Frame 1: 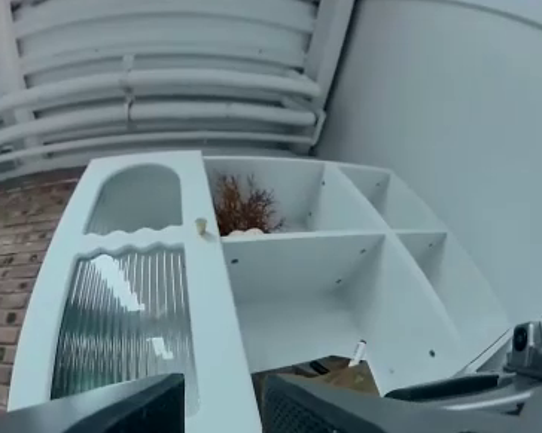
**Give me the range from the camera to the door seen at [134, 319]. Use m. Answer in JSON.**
{"result_m": 0.225}

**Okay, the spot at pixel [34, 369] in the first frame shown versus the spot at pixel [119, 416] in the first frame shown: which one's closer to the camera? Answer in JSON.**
{"result": "spot at pixel [119, 416] in the first frame shown"}

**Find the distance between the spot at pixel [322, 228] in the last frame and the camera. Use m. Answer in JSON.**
{"result_m": 0.759}

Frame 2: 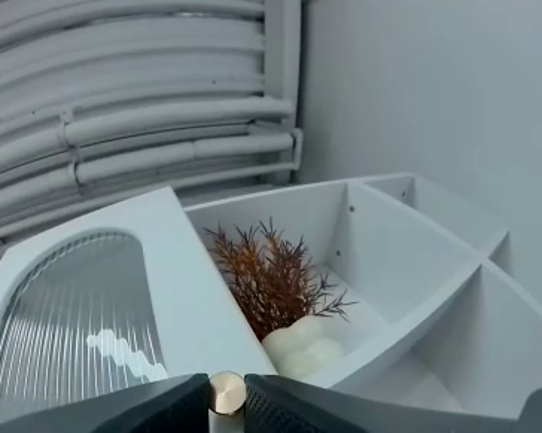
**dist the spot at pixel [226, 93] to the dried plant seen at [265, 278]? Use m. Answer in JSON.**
{"result_m": 1.303}

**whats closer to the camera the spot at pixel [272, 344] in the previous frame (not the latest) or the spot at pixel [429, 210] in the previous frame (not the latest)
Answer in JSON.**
{"result": "spot at pixel [272, 344] in the previous frame (not the latest)"}

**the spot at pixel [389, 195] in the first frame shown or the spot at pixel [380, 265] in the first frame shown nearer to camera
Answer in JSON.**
{"result": "spot at pixel [380, 265] in the first frame shown"}

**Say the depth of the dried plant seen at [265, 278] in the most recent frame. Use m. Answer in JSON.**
{"result_m": 0.286}

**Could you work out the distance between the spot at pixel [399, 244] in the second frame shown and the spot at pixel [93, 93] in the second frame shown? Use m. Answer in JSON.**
{"result_m": 1.378}

